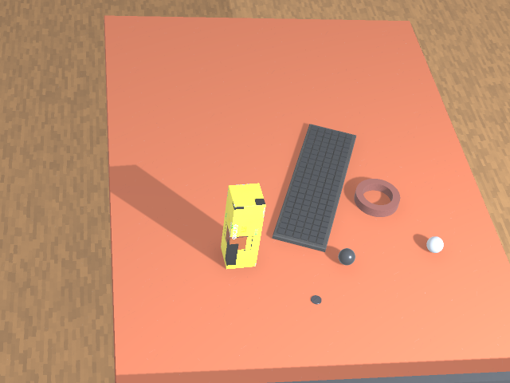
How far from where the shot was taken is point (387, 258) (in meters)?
2.29

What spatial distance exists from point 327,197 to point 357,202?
0.245 ft

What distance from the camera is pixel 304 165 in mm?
2459

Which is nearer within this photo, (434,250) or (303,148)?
(434,250)

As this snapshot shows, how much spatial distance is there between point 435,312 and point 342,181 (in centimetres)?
43.6

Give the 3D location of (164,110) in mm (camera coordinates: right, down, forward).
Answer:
(-243, -217, 2580)

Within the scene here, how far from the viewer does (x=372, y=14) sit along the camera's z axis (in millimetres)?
4252

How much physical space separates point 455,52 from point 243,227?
7.510ft

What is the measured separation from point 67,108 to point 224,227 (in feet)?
5.18

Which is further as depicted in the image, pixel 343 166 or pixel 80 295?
pixel 80 295

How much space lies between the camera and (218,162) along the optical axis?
245.8 centimetres

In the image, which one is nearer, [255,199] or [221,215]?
[255,199]

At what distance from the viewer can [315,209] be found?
7.712ft

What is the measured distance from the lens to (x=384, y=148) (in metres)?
2.57

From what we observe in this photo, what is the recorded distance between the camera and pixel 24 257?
304.9cm

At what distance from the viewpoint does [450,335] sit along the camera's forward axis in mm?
2138

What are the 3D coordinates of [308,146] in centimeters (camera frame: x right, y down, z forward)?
(14.1, -11.8, 251.4)
